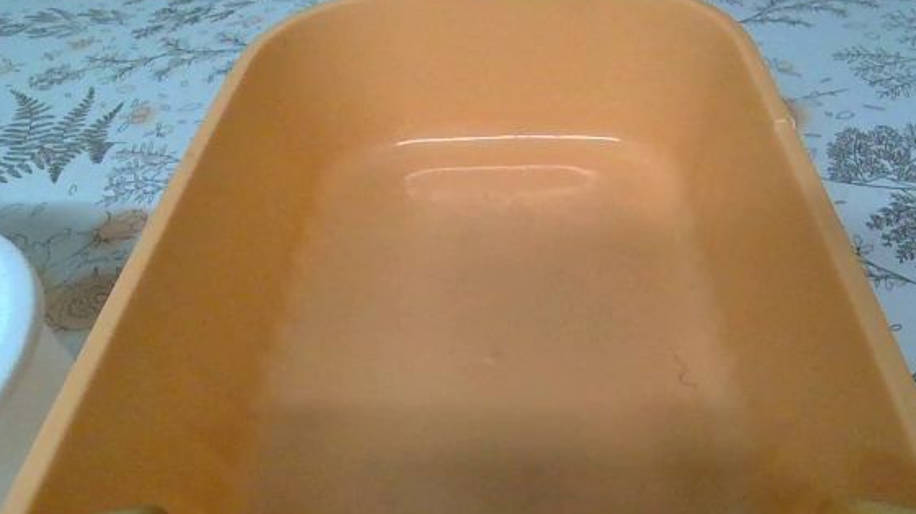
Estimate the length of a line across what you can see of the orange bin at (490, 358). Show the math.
Physical span ~ 16.2 cm
Opposite edges: (93, 333), (889, 333)
Span in pixels = 889 - 93 = 796 px
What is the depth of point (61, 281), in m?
0.235
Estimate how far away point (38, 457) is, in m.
0.116
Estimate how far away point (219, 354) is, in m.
0.174
